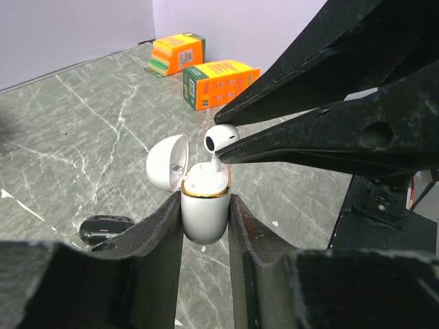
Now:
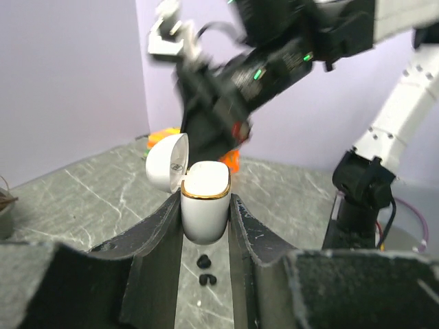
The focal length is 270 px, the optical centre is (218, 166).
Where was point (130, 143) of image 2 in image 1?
[132, 49]
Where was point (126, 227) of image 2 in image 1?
[125, 152]
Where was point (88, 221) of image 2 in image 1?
[82, 140]
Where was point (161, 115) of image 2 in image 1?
[169, 15]
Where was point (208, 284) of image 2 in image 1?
hidden
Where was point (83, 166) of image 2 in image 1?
[77, 73]
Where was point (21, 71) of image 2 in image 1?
out of view
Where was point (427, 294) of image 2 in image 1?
on the gripper
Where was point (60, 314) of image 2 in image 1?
on the gripper
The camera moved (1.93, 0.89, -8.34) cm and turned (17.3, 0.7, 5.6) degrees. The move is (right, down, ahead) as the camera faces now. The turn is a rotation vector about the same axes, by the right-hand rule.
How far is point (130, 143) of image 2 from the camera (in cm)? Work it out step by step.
Same point in image 1: (132, 49)
Lens distortion: small
Corrected for the turn = (132, 49) rotated by (-17.3, -0.7, -5.6) degrees = (128, 145)
Parallax in x = 128 − 130 = -2 px, too small to triangulate
Depth ≈ 95.6 cm
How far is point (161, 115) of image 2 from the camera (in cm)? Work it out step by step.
Same point in image 1: (169, 15)
Lens distortion: small
Corrected for the turn = (169, 15) rotated by (-17.3, -0.7, -5.6) degrees = (162, 114)
Parallax in x = 162 − 161 = 1 px, too small to triangulate
Depth ≈ 101.3 cm
